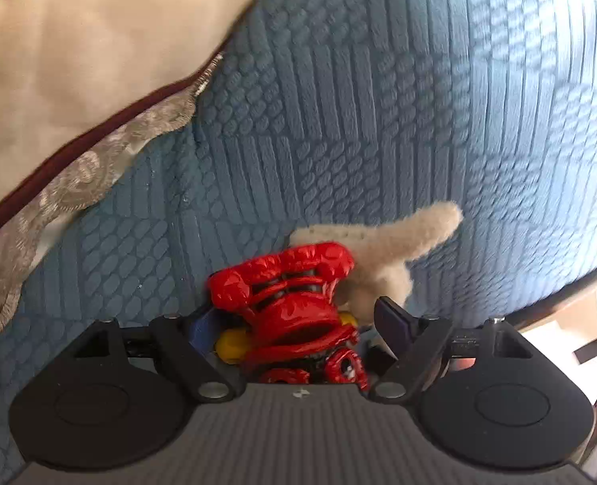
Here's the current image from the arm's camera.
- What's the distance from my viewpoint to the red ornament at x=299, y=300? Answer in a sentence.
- Its depth is about 114 mm.
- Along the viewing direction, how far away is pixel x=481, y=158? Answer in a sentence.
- Pixel x=481, y=158 sits about 168 mm away.
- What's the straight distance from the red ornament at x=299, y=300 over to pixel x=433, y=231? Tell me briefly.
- 77 mm
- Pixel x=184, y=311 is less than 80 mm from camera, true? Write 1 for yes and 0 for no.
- 0
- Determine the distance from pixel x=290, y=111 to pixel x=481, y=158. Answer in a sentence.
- My estimate is 131 mm.
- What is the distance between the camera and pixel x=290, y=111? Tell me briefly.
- Close to 179 mm.
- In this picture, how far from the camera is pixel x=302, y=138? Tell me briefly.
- 191 mm, roughly.
